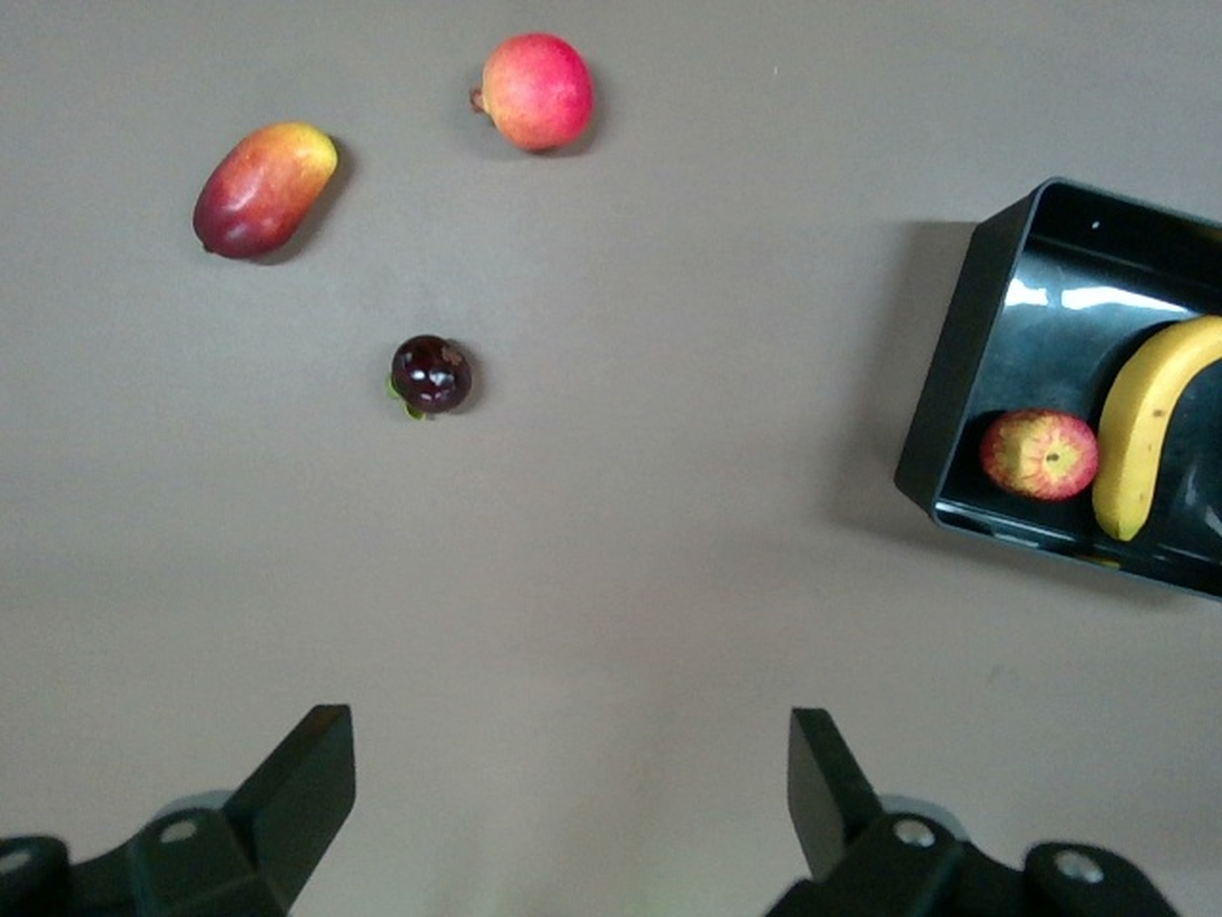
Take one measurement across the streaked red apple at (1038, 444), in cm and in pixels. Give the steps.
Real span: about 6.7 cm
Edges: (1038, 409), (1038, 499)
Span in pixels = 499 - 409 = 90 px
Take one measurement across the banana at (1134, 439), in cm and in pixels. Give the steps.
Real span: about 16.6 cm
Edges: (1098, 520), (1189, 320)
Span in pixels = sqrt((1189 - 1098)^2 + (520 - 320)^2) = 220 px
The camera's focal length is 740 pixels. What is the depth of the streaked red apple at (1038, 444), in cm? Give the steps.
Depth = focal length * real span / span in pixels = 740 * 6.7 / 90 = 55.1 cm
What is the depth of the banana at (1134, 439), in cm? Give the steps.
Depth = focal length * real span / span in pixels = 740 * 16.6 / 220 = 55.8 cm
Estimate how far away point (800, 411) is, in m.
0.603
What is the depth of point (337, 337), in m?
0.598
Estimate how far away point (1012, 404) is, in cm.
60.0
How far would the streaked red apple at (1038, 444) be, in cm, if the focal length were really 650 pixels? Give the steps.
Depth = focal length * real span / span in pixels = 650 * 6.7 / 90 = 48.4 cm
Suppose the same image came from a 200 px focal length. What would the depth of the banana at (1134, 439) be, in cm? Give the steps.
Depth = focal length * real span / span in pixels = 200 * 16.6 / 220 = 15.1 cm
